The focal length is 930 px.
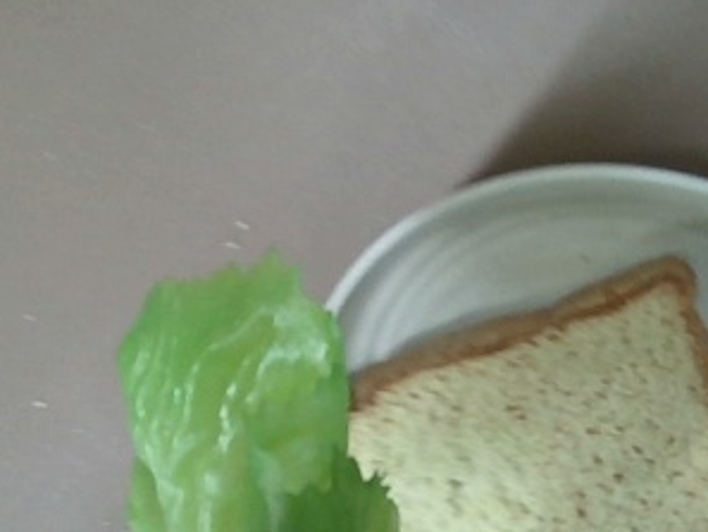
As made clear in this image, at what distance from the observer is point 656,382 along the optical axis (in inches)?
10.30

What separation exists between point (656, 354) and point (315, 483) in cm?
14.4

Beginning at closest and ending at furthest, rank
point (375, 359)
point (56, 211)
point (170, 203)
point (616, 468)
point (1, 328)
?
point (616, 468), point (375, 359), point (170, 203), point (56, 211), point (1, 328)

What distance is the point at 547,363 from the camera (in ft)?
0.881

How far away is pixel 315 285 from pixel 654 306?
118 mm

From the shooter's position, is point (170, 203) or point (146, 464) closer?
point (146, 464)

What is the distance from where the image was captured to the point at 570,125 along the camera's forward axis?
267 mm

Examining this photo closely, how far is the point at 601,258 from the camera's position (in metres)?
0.262

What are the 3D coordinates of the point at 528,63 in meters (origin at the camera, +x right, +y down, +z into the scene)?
(0.049, -0.057, 0.266)

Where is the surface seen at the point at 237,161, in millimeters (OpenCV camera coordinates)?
(-40, -35, 317)

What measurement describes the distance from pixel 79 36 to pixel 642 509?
0.794 ft

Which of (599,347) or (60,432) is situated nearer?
(599,347)

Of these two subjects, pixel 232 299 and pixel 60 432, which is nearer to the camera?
pixel 232 299

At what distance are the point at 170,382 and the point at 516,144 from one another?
0.505ft

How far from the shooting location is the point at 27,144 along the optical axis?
35.1 cm

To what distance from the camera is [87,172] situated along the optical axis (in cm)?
34.5

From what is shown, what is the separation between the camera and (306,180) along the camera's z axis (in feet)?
1.014

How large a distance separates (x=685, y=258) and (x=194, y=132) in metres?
0.165

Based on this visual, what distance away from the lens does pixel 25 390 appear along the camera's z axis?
0.407m

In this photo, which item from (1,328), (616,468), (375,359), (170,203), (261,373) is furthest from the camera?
(1,328)

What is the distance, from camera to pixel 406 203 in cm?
29.8

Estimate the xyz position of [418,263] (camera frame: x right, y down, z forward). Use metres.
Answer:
(0.020, 0.000, 0.283)
